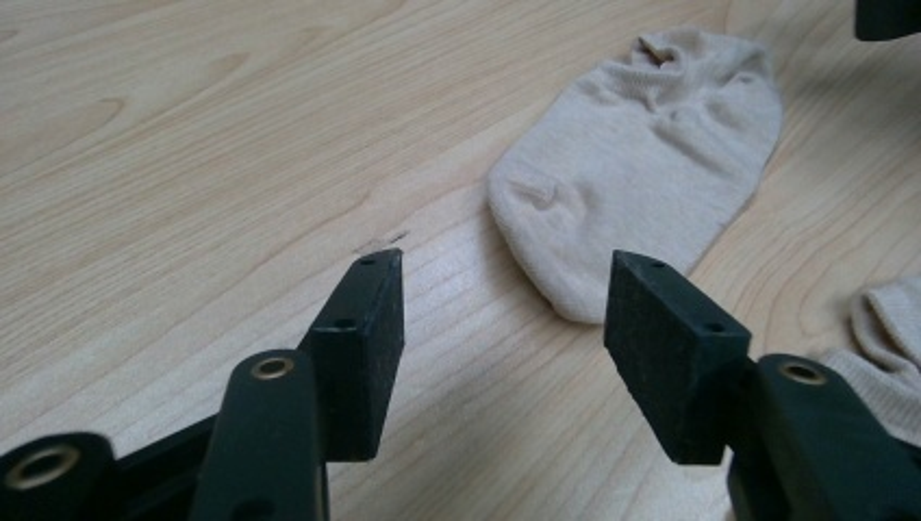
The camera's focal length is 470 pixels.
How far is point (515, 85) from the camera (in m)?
0.20
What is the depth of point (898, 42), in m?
0.25
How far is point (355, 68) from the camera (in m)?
0.20
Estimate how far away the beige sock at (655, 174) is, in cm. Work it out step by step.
True span ≈ 8.6 cm
Opposite edges: (568, 87), (715, 235)
Span in pixels = sqrt((715 - 568)^2 + (235 - 87)^2) = 209 px
Distance = focal length * true span / span in pixels = 470 * 8.6 / 209 = 19.3 cm
